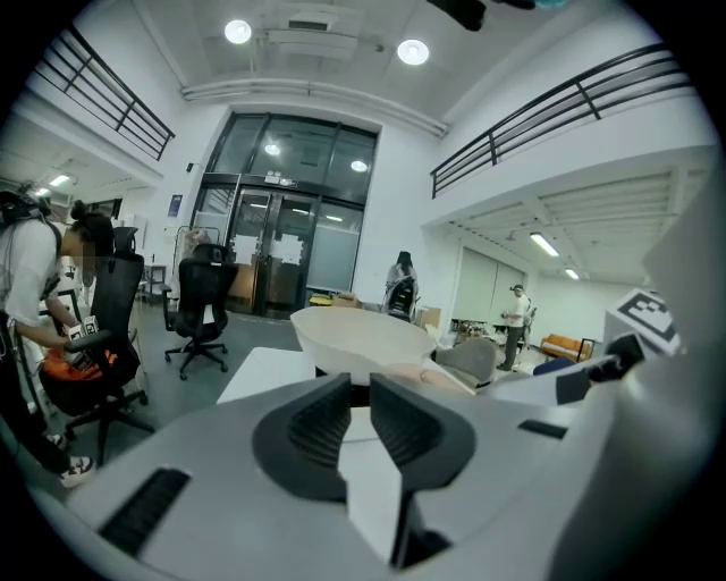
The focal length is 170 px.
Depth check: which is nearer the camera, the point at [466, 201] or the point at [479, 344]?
the point at [479, 344]
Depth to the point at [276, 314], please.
about 3.05 meters
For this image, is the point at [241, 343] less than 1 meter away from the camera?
no
